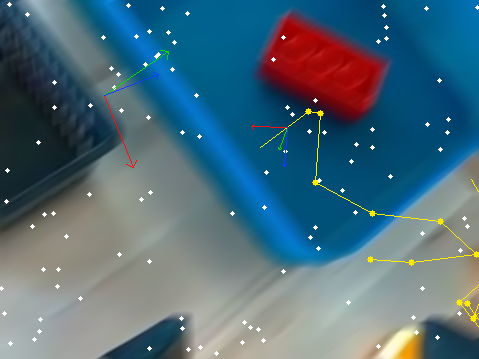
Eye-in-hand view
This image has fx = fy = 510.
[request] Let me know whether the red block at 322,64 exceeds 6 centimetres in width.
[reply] No.
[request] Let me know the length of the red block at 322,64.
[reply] 6.6 centimetres.
